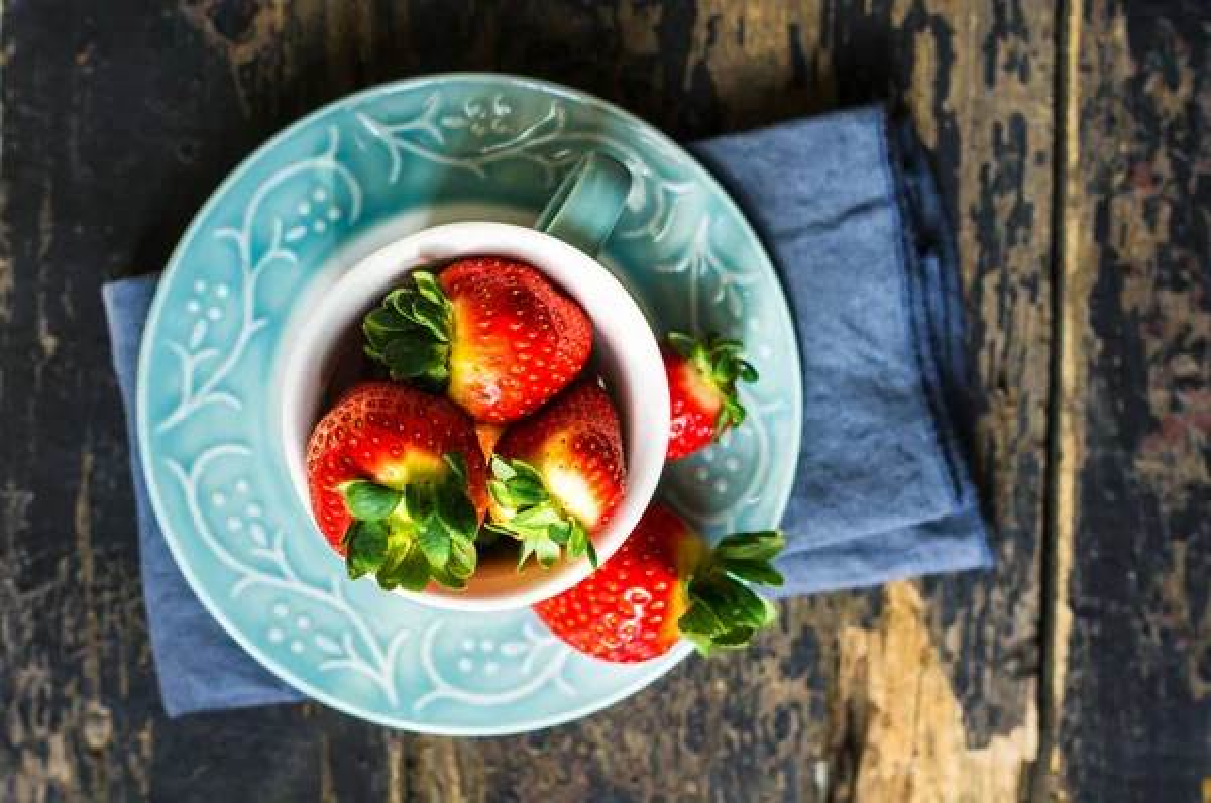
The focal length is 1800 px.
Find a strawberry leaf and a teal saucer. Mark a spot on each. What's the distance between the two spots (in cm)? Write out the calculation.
Strawberry leaf: pixel (727, 592), depth ≈ 40.5 cm
Teal saucer: pixel (301, 257), depth ≈ 42.2 cm
Offset across the image ≈ 12.5 cm
Depth offset = 42.2 − 40.5 = 1.7 cm
Straight-line distance = √(offset across the image² + depth offset²) = √(12.5² + 1.7²) = 12.6 cm
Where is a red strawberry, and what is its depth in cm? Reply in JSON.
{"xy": [669, 594], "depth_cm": 40.5}
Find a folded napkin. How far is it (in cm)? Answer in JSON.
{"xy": [850, 374], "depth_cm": 45.3}
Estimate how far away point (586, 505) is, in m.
0.375
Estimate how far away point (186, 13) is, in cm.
45.7
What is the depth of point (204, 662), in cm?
45.4
